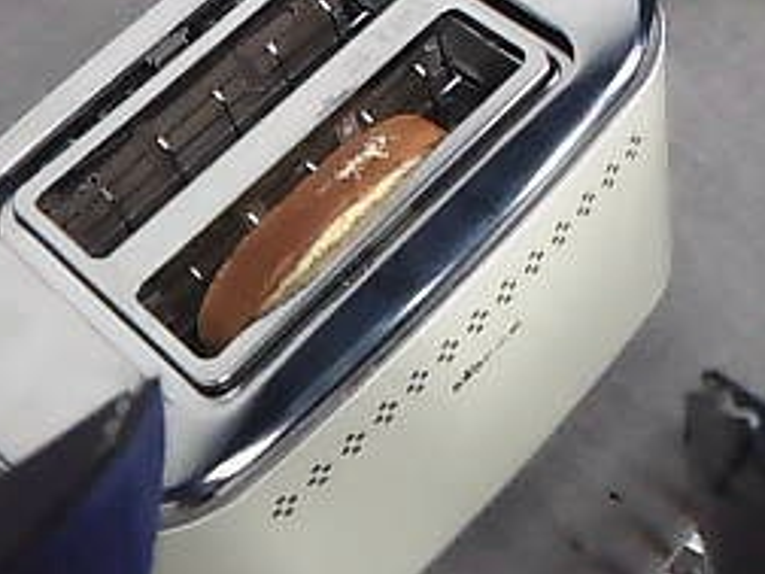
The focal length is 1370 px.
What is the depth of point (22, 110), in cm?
69.7
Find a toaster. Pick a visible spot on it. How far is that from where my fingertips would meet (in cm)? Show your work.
Where the fingertips would meet: pixel (428, 423), depth ≈ 13.3 cm
Toaster: pixel (362, 417), depth ≈ 40.5 cm
Forward = object depth - fingertip depth = 40.5 - 13.3 = 27.2 cm
Right of the fingertips ≈ -2.0 cm
Down from the fingertips ≈ 5.3 cm
Straight-line distance = √(forward² + right² + down²) = √(27.2² + (-2.0)² + 5.3²) = 27.8 cm
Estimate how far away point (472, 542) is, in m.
0.537
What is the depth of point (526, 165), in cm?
41.5
